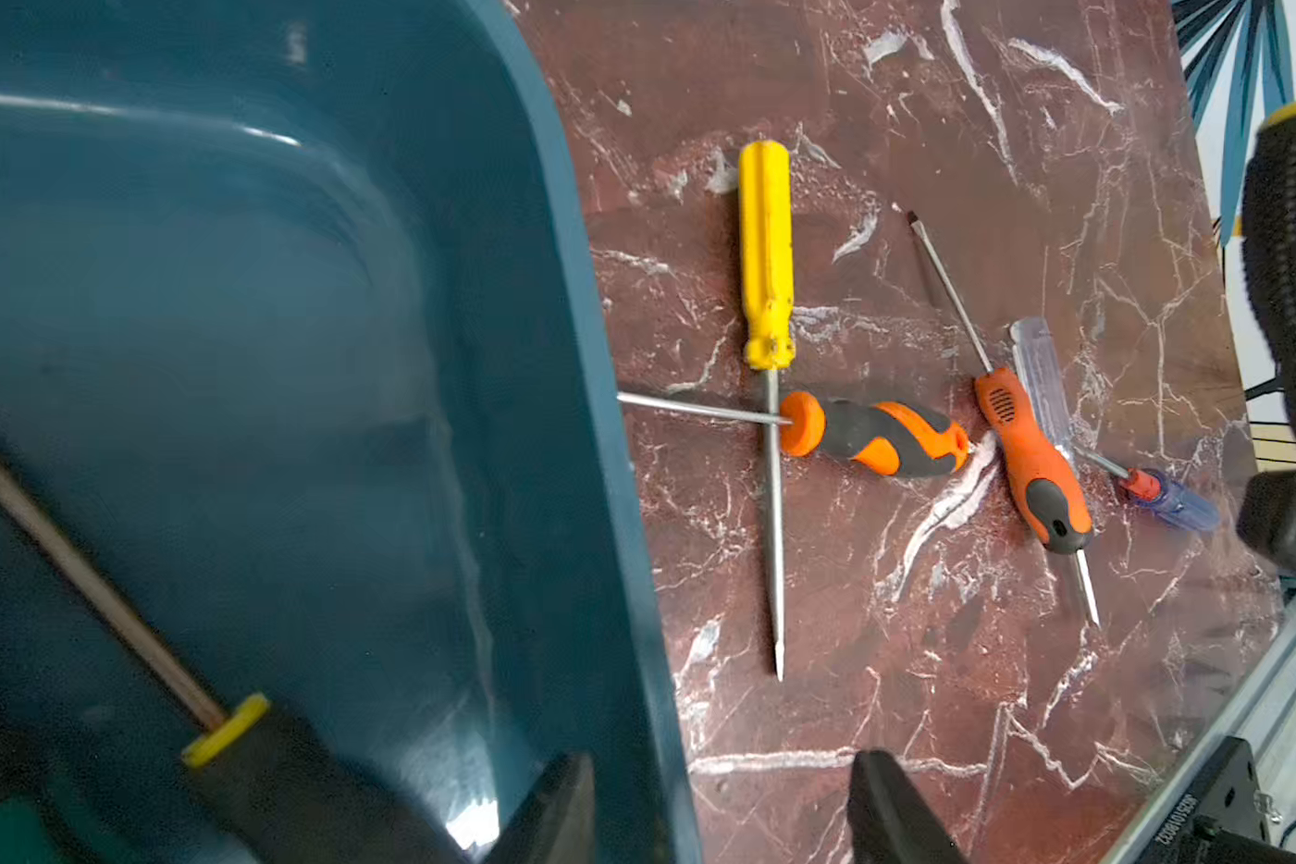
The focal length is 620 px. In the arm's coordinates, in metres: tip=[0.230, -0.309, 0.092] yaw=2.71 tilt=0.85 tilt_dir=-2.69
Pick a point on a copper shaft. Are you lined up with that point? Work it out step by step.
Copper shaft: at (125, 614)
Spot straight below the gripper: (676, 753)
Error right in the picture ≈ -0.078 m
Error up in the picture ≈ 0.022 m
Picture right, in the arm's axes = (cos(yaw), sin(yaw)) = (cos(2.71), sin(2.71)) = (-0.908, 0.418)
Picture up, in the arm's axes = (-sin(yaw), cos(yaw)) = (-0.418, -0.908)
Move = error right · picture right + error up · picture up = -0.078 · (-0.908, 0.418) + 0.022 · (-0.418, -0.908) = (0.062, -0.053) m
Target = tip + move = (0.230, -0.309) + (0.062, -0.053) = (0.292, -0.362) m
Distance to move = √(0.062² + (-0.053)²) = 0.082 m
Lined up (within 0.02 m)? 0.082 ≥ 0.02, so no
